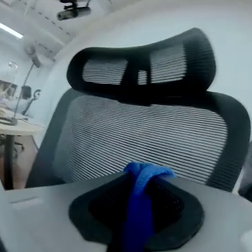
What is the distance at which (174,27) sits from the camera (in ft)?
2.01

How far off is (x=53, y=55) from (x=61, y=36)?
1.10 metres

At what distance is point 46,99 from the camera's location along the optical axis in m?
2.16

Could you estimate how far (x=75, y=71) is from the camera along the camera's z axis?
0.27 metres

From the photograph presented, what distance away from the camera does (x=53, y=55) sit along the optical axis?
2821 millimetres

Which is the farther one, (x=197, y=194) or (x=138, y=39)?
(x=138, y=39)

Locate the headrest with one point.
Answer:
(141,68)

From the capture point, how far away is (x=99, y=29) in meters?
1.38

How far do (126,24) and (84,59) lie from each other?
1291mm

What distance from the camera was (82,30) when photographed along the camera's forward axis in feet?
6.32

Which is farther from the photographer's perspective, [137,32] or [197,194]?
[137,32]

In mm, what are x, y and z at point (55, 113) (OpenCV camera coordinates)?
(-240, -39, 321)

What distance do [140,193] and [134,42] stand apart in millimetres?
1158

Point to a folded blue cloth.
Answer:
(137,211)

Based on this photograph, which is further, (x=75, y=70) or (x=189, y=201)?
(x=75, y=70)

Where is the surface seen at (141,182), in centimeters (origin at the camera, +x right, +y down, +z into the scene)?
(1.4, 5.3, 9.0)

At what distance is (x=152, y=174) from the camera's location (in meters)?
0.09

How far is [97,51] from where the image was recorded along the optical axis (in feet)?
0.85

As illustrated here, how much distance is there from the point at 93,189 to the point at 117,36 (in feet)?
4.87
